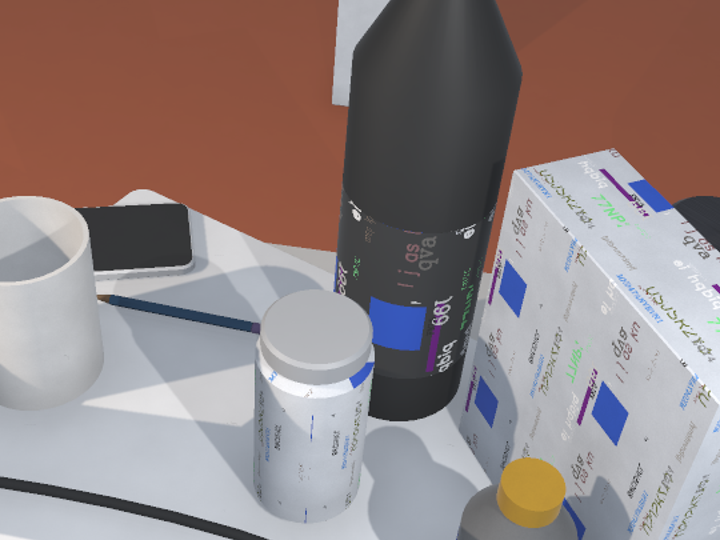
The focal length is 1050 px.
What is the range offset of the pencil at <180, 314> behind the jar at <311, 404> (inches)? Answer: The gap is 7.2 inches.
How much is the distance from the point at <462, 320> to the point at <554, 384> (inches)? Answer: About 3.9 inches.
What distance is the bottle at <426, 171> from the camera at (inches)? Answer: Its depth is about 21.0 inches.
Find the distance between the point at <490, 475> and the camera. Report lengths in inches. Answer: Roughly 24.9 inches.
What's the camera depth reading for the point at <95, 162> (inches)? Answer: Roughly 78.5 inches.
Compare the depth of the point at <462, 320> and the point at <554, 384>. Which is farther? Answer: Looks like the point at <462, 320>.
